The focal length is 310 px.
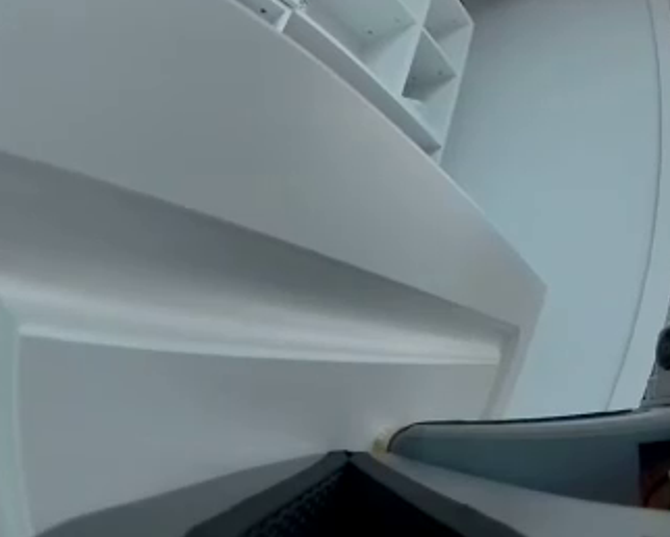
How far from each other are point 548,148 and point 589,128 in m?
0.196

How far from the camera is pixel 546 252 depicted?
1.045 metres

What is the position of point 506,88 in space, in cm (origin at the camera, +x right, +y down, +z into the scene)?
(81.0, -88.7, 130.6)

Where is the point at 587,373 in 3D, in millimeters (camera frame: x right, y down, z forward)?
(858, 340, 843)

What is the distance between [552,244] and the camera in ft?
3.403

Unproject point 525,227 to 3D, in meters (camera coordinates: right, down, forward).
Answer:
(0.748, -0.173, 1.123)

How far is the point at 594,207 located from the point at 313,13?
47.33 inches

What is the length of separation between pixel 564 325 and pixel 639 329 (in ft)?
0.847

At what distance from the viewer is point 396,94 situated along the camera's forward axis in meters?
0.925

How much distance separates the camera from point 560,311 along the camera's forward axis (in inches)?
37.93

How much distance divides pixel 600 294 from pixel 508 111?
91.6cm

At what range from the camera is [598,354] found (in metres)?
0.836

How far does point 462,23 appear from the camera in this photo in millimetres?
1133

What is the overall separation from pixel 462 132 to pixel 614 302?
101.9 centimetres

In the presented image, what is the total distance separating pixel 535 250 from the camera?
1077 mm

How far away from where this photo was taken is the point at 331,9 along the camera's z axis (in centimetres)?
95.0

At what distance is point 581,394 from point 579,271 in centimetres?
43.5

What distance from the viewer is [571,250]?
98.3 cm
